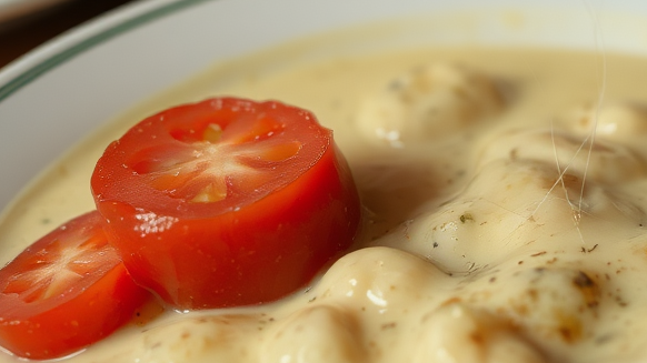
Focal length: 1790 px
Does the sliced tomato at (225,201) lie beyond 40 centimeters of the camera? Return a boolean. false
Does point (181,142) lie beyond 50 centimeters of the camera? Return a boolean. false
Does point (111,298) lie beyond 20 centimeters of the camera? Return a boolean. true
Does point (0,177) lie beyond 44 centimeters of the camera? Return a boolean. false
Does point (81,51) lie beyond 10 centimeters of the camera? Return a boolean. true
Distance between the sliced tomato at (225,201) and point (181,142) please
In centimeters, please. ~2.2 centimeters
